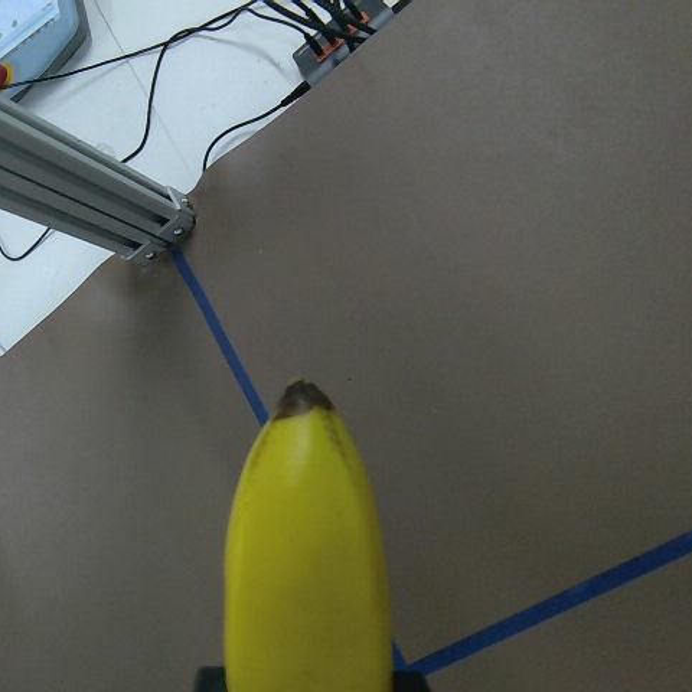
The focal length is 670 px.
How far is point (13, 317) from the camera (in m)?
0.81
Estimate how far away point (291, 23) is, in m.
0.66
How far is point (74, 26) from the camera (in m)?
0.78
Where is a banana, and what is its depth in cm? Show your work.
Location: (307, 597)
Opposite edges: (228, 536), (381, 536)
Size in pixels = 381 - 228 = 153 px
Actual size ≈ 3.2 cm
Depth = focal length · actual size / size in pixels = 670 · 3.2 / 153 = 14.0 cm
